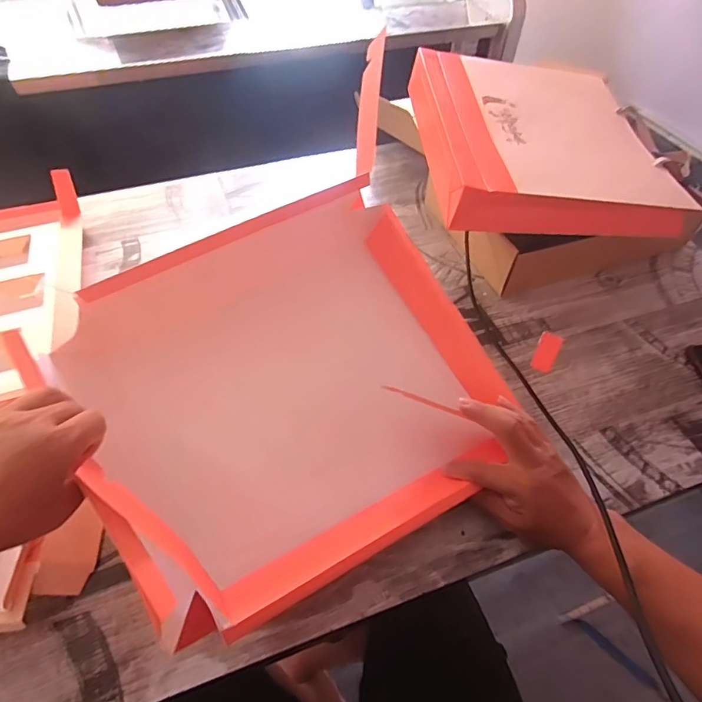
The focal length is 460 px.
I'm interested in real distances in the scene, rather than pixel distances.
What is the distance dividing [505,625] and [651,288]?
83.2cm

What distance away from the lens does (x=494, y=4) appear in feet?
3.948

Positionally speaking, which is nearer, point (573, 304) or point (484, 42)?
point (573, 304)

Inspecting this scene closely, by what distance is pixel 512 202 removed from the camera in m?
0.578

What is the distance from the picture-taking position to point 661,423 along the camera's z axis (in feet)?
1.870

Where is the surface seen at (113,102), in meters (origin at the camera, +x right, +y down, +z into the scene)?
(-0.921, -0.965, 1.802)

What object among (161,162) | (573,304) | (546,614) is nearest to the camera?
(573,304)

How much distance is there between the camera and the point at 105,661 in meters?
0.408

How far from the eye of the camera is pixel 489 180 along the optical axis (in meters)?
0.593

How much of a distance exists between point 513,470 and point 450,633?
327mm

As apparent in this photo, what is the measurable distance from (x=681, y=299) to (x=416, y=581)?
58.7cm

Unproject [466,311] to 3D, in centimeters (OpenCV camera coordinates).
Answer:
(16.7, -5.8, 67.2)

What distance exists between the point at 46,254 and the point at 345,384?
1.654 ft

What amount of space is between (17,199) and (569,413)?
2231 mm

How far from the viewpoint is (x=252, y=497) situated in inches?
21.03

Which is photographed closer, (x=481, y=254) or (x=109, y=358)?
(x=109, y=358)

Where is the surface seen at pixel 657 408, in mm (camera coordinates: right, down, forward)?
(384, 72, 582)

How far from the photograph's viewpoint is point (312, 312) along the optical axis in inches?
22.41

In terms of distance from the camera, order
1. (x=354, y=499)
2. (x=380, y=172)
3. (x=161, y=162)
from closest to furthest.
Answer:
(x=354, y=499)
(x=380, y=172)
(x=161, y=162)

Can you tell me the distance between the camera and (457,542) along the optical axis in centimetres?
47.7

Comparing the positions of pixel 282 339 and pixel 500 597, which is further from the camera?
pixel 500 597

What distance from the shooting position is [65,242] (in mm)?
715

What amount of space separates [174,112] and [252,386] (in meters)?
1.655
